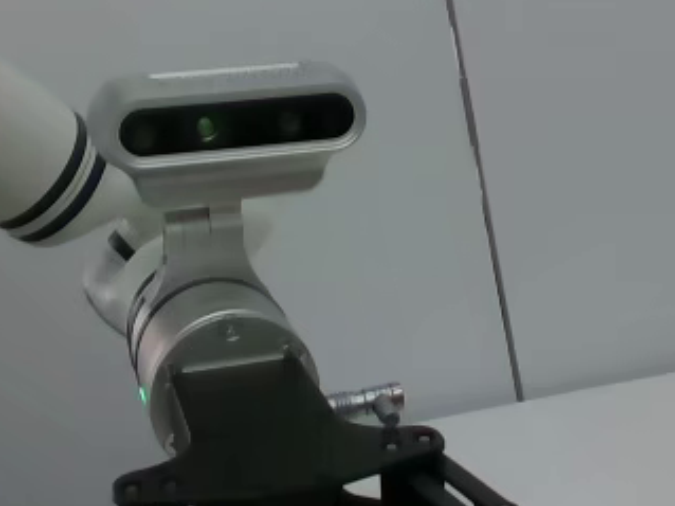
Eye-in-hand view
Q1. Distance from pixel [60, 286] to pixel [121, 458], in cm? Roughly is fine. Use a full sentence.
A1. Going straight from pixel [121, 458] to pixel [60, 286] covers 12cm.

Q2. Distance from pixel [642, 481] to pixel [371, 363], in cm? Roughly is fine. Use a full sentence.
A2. Going straight from pixel [371, 363] to pixel [642, 481] covers 21cm.

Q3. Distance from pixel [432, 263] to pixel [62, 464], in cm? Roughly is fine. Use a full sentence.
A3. Going straight from pixel [62, 464] to pixel [432, 263] covers 28cm.

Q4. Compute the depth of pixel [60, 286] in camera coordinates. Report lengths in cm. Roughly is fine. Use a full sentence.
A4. Looking through the camera, pixel [60, 286] is about 84cm away.

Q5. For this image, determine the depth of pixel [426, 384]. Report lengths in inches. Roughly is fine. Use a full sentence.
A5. The estimated depth of pixel [426, 384] from the camera is 34in.

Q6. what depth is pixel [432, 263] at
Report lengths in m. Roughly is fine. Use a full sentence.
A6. Looking through the camera, pixel [432, 263] is about 0.86m away.

